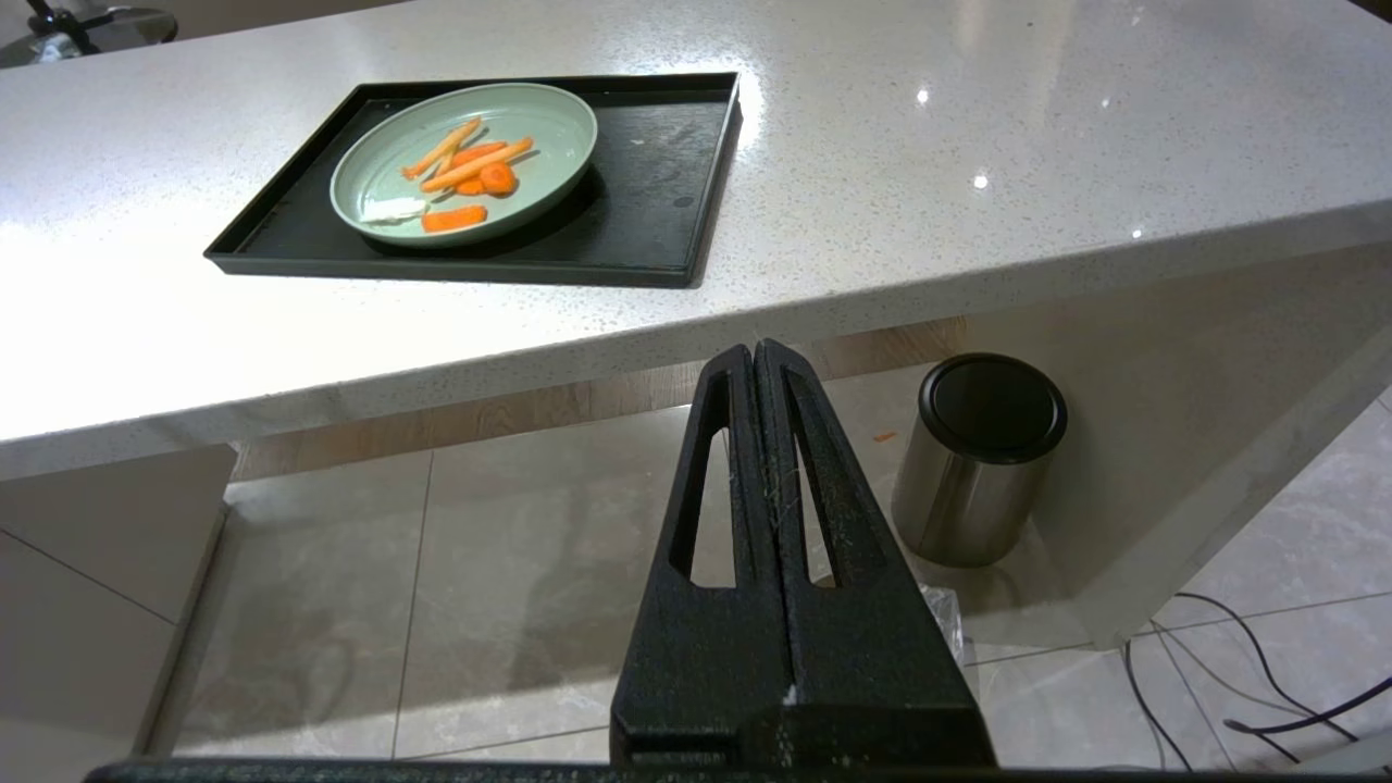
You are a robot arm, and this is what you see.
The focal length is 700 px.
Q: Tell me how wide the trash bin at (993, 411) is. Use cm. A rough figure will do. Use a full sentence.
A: Side to side, the width of the trash bin at (993, 411) is about 20cm.
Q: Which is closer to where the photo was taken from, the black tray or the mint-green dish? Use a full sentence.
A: Of the black tray and the mint-green dish, the lower depth value goes to the black tray.
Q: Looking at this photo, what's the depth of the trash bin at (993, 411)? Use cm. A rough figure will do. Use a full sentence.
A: The estimated depth of the trash bin at (993, 411) from the camera is 102cm.
